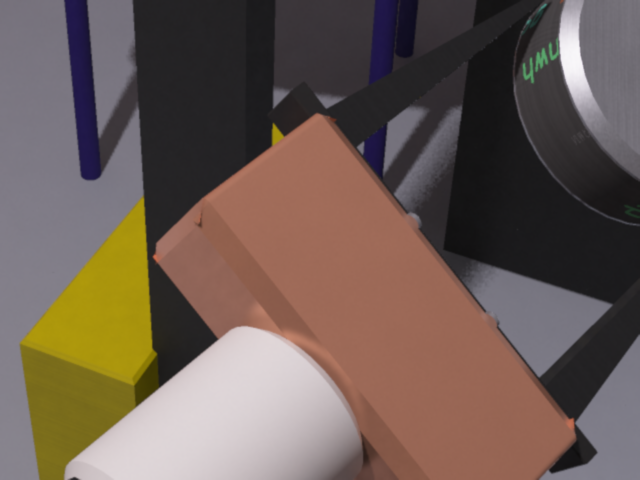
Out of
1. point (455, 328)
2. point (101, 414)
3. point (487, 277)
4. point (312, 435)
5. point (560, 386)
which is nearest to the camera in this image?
point (312, 435)

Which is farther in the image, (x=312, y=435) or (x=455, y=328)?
(x=455, y=328)

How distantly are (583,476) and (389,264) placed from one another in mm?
1254

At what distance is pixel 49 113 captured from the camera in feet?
6.61

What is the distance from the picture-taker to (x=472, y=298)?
38.2 centimetres

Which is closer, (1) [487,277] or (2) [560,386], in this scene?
(2) [560,386]

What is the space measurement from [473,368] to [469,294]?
0.02 metres

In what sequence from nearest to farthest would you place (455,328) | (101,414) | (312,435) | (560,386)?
1. (312,435)
2. (455,328)
3. (560,386)
4. (101,414)

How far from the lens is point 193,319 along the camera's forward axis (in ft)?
3.98

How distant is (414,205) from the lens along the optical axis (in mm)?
1897

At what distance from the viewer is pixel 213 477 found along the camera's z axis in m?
0.33

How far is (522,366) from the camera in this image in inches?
14.91

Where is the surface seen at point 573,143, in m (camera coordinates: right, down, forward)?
(0.077, -0.029, 0.429)

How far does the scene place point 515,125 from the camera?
1660 mm

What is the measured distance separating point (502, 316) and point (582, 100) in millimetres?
1343

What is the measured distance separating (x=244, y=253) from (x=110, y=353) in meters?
0.92

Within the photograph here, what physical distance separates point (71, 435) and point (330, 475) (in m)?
1.01

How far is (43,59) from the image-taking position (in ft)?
6.92

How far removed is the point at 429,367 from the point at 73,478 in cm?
9.5

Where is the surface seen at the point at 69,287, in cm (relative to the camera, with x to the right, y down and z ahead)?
(-23.2, 4.4, 131.5)

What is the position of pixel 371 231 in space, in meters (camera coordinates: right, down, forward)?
(0.013, -0.002, 0.371)

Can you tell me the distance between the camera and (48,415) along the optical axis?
4.325 ft
